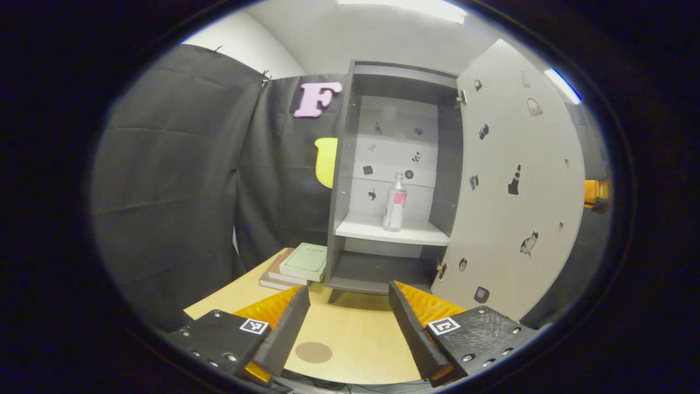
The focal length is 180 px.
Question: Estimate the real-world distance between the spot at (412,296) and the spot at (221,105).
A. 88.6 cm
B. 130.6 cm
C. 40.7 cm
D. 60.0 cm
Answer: B. 130.6 cm

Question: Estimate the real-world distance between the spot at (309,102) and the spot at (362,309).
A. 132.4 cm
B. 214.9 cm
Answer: A. 132.4 cm

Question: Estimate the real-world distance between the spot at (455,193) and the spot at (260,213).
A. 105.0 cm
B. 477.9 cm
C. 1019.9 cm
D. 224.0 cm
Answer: A. 105.0 cm

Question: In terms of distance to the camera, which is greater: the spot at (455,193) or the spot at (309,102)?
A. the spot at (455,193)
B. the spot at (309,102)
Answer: B. the spot at (309,102)

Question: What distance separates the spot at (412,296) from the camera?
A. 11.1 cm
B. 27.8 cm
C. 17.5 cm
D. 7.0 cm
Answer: A. 11.1 cm

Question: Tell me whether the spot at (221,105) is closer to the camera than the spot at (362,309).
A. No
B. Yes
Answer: A. No

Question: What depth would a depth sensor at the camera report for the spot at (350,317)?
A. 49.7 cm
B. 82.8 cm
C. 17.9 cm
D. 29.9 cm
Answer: A. 49.7 cm

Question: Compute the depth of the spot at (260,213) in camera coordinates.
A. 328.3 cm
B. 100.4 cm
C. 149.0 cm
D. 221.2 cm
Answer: B. 100.4 cm

